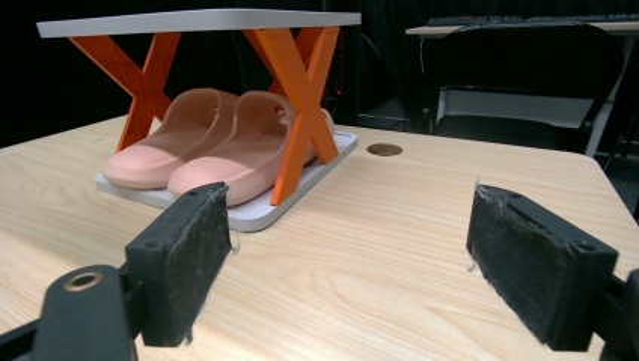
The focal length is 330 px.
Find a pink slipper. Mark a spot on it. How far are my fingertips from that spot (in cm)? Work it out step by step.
Where the fingertips would meet: pixel (344, 199), depth: about 11.2 cm
Pink slipper: pixel (196, 127), depth: about 43.8 cm
Forward = object depth - fingertip depth = 43.8 - 11.2 = 32.6 cm
Right of the fingertips: about -17.2 cm
Down from the fingertips: about -7.8 cm
Distance = sqrt(forward^2 + right^2 + down^2) = sqrt(32.6^2 + (-17.2)^2 + (-7.8)^2) = 37.7 cm
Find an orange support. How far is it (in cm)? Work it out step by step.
Location: (299, 59)
Edges: (291, 34), (296, 187)
Size in the image = sqrt((296 - 291)^2 + (187 - 34)^2) = 153 px
Real size: about 13.9 cm
Distance from the camera = focal length * real size / size in the image = 330 * 13.9 / 153 = 30.0 cm
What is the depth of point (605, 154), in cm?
166.6
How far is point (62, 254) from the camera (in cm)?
26.9
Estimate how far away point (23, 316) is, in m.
0.212
